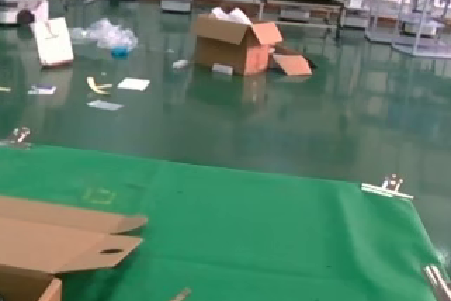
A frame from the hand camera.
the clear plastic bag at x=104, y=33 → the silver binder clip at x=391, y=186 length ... 181.1 inches
